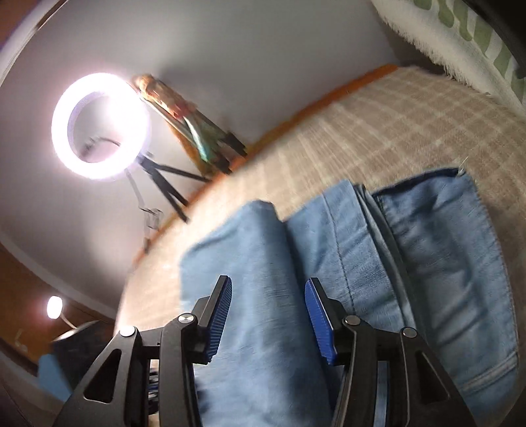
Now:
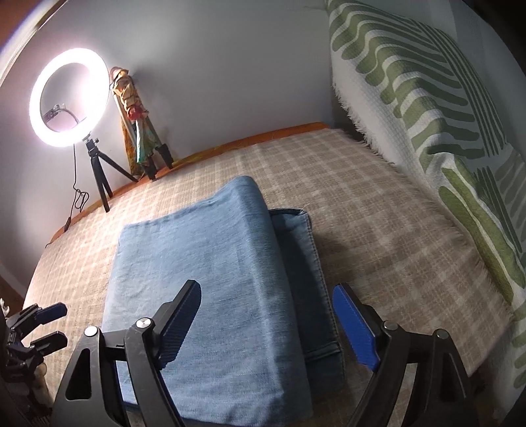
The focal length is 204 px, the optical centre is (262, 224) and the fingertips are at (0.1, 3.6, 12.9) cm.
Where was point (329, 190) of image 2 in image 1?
[450, 136]
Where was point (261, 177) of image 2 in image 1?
[364, 136]
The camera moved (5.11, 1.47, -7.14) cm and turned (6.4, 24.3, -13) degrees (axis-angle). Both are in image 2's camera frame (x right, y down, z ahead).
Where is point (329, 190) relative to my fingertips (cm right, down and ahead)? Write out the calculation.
Match in image 1: (450, 136)
Lens distortion: too large to triangulate
Estimated depth ≈ 30.0 cm
Right of the camera ≈ 10.3 cm
Down from the camera ≈ -5.3 cm
Offset = (right, down, depth) - fingertips = (10.3, -5.3, 30.0) - (0.1, 3.6, 12.9) = (10.2, -8.9, 17.1) cm
Between the fingers? no
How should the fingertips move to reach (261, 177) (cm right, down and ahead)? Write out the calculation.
Match in image 1: (364, 136)
Lens distortion: too large to triangulate
Estimated depth ≈ 35.9 cm
Right of the camera ≈ -0.1 cm
Down from the camera ≈ -8.5 cm
Offset = (right, down, depth) - fingertips = (-0.1, -8.5, 35.9) - (0.1, 3.6, 12.9) = (-0.2, -12.1, 23.0) cm
Between the fingers? no
